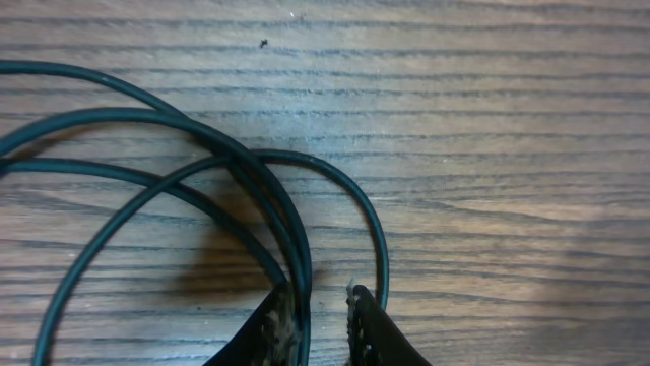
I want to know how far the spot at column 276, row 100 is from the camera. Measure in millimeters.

115 mm

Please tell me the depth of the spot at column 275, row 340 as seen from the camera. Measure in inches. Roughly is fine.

3 in

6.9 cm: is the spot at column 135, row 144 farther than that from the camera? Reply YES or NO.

YES

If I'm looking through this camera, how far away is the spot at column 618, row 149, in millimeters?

149 mm

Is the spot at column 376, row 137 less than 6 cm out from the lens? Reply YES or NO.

NO

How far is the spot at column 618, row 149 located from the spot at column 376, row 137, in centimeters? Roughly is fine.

12 cm

